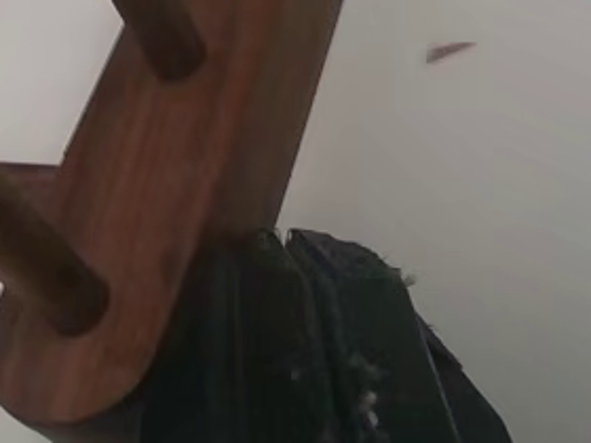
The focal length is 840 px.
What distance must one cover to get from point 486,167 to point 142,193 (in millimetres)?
44

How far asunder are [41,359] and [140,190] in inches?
0.89

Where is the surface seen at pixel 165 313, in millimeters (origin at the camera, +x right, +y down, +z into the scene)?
(-14, 10, 87)

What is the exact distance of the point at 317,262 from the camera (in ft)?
0.272

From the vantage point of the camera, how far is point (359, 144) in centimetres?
11.8

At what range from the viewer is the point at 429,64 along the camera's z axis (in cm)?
12.1

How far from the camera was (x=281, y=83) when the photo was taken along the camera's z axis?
10.8 cm

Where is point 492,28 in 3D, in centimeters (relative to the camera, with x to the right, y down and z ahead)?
(2.8, -2.8, 12.1)

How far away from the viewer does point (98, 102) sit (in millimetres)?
109

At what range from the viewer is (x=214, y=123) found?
0.099 metres

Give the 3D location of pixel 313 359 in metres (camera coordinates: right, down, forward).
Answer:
(0.001, 0.011, 0.069)

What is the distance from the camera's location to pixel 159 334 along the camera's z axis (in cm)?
8.5

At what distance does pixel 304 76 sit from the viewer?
4.63 inches

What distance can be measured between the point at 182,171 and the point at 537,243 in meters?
0.043

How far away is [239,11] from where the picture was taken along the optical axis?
0.108 metres
